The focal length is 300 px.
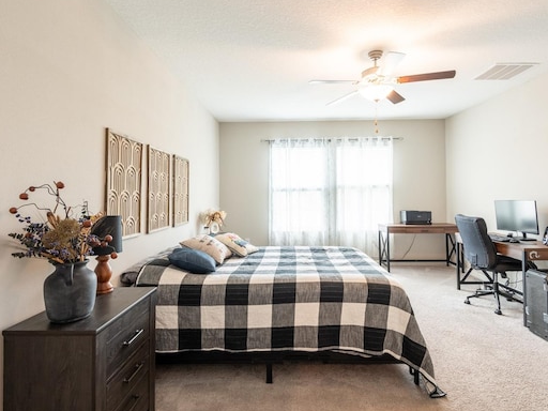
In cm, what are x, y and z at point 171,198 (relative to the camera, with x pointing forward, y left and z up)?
(320, 108, 8)

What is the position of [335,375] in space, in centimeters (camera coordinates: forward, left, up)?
(215, -44, -120)

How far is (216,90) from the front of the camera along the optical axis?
379 centimetres

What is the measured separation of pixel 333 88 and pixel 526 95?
233cm

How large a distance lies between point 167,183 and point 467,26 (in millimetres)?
2994

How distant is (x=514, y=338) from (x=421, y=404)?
58.3 inches

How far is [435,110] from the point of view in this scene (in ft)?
15.7

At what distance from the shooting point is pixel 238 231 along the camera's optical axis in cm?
552

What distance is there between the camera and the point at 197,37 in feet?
8.30

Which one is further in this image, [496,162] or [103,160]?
[496,162]

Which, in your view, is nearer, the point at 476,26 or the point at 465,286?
the point at 476,26

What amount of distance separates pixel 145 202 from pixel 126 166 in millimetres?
398

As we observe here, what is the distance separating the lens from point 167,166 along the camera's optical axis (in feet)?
10.1

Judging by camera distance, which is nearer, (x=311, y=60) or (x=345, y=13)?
(x=345, y=13)

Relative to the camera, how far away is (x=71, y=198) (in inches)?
69.5

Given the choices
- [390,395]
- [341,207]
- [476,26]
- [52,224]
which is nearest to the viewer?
[52,224]

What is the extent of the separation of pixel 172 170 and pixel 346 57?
2097mm

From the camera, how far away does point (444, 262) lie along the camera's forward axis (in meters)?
5.27

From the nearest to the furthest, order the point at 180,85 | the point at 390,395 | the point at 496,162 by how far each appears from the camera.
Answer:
the point at 390,395 → the point at 180,85 → the point at 496,162

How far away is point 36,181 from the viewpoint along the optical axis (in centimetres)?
150

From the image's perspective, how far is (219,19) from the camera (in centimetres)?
226

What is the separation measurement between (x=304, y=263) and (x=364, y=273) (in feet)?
1.93

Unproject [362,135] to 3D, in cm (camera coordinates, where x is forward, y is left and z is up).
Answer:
(533, -159, 127)
